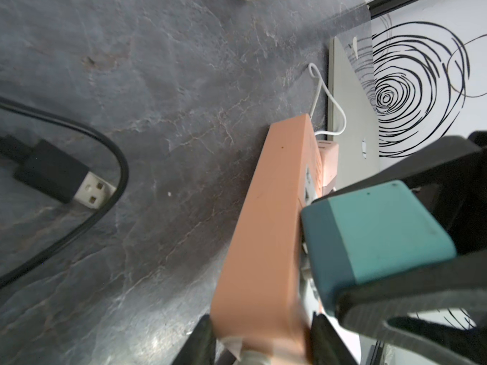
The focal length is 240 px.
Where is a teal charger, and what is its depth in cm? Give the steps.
Position in the image: (372, 233)
Opposite edges: (310, 264), (426, 209)
Span in the image = √((426 - 310)² + (264 - 209)²) = 128 px
True span ≈ 4.6 cm
Depth = focal length × true span / span in the image = 240 × 4.6 / 128 = 8.6 cm
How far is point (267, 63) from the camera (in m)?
0.204
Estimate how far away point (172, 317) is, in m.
0.122
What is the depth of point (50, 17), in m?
0.087
